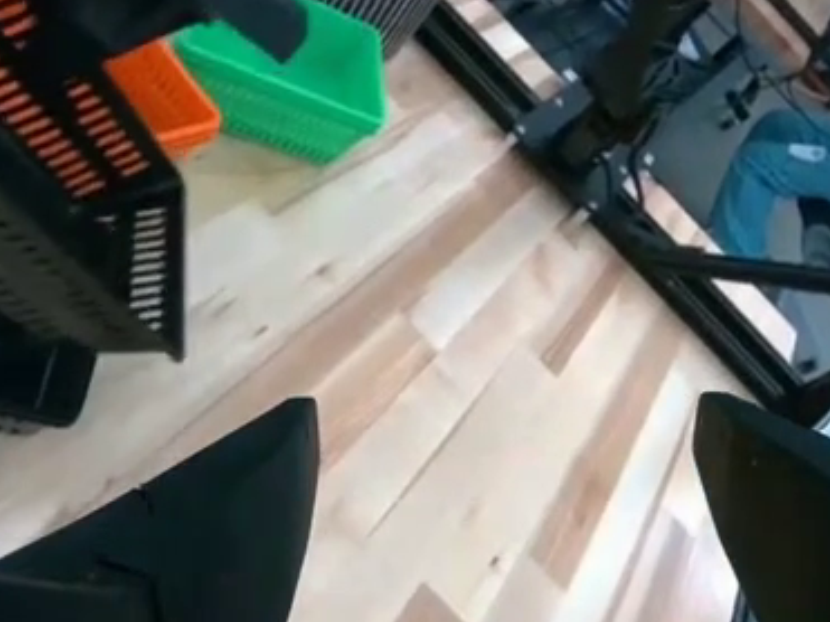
- Side of the orange basket near (x=148, y=72) with respect to the end effector: left or right? Tell me briefly.
- left
- Going by the picture from the wrist, should the gripper shift up or shift down to point at the orange basket near (x=148, y=72)? Tell me briefly.
- Move the hand up.
